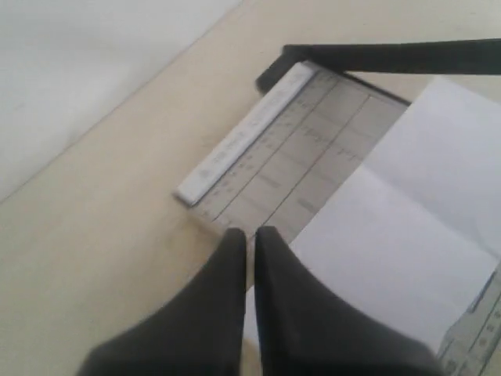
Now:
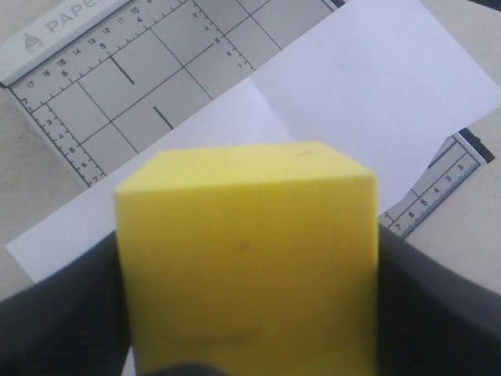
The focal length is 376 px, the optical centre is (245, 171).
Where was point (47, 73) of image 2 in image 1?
[217, 192]
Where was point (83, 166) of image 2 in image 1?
hidden
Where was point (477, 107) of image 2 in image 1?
out of view
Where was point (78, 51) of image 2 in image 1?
[234, 174]
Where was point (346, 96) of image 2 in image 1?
[439, 164]
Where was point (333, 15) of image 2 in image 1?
[405, 112]
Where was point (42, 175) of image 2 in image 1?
hidden
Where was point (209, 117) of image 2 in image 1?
[341, 199]
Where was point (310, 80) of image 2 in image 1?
[407, 158]
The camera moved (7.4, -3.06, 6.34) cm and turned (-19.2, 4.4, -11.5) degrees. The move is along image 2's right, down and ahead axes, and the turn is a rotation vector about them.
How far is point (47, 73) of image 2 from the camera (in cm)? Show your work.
Match in image 1: (217, 192)
Lens distortion: small
Corrected for the turn = (217, 192) rotated by (19.2, -4.4, 11.5) degrees = (195, 54)
Parallax in x = 195 - 47 = 148 px
Pixels from centre = 195 - 245 = -50 px
Depth = (focal length · move right - pixels from centre · move ahead) / parallax = (376 · 7.4 - (-50) · 6.34) / 148 = (2782.4 - (-317)) / 148 = 3099.4 / 148 = 20.9 cm
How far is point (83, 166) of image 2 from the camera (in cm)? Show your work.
Match in image 1: hidden, so can't triangulate
Depth ≈ 20.4 cm
